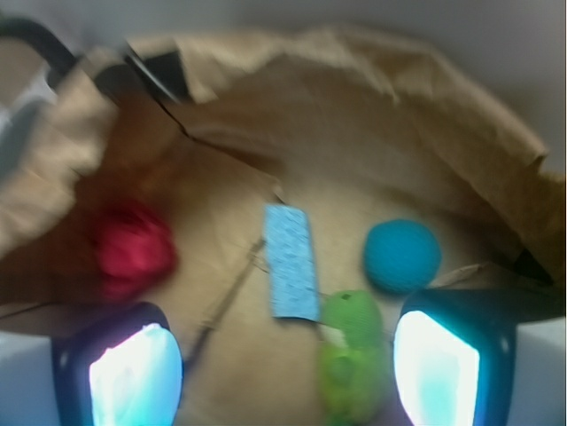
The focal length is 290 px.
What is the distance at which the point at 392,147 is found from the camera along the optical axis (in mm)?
167

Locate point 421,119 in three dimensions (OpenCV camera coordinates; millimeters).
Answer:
(74, -47, 138)

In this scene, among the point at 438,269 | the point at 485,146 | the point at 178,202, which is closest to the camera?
the point at 485,146

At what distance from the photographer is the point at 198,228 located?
0.666ft

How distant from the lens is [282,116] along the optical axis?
18.1 centimetres

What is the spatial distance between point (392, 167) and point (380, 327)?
9.4 centimetres

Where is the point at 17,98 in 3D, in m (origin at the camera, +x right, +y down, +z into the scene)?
(-0.307, -0.145, 0.324)

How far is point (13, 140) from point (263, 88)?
322 mm

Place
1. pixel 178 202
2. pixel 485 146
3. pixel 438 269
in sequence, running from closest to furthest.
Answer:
1. pixel 485 146
2. pixel 438 269
3. pixel 178 202

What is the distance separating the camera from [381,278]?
0.506 ft

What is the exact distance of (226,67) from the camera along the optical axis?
0.153 meters

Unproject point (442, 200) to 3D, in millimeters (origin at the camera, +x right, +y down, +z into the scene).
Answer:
(104, -10, 171)

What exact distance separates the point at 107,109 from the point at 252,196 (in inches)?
4.24

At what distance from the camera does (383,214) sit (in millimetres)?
186

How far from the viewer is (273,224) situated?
0.171 metres

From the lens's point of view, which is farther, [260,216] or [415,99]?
[260,216]

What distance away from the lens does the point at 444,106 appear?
0.108 meters

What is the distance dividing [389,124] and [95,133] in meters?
0.144

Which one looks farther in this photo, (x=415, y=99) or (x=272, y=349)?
(x=272, y=349)

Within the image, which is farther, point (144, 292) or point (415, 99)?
point (144, 292)

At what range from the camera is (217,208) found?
205 millimetres

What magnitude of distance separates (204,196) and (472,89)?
0.544 ft
